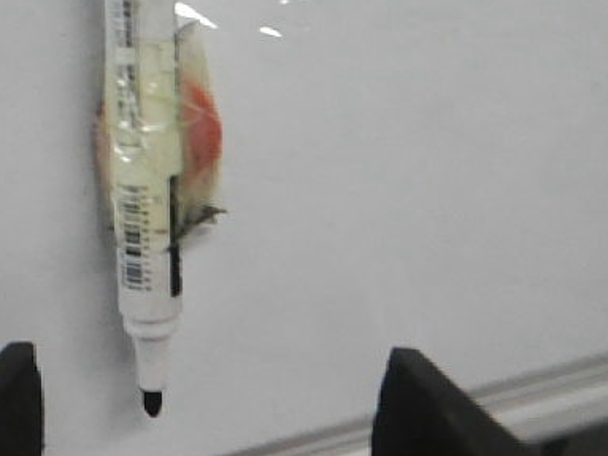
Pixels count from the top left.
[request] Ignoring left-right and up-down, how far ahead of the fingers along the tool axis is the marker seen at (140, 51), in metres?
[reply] 0.066
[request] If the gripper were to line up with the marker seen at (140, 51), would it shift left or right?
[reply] left
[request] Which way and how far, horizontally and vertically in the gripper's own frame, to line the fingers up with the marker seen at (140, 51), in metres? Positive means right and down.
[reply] (-0.013, -0.039)
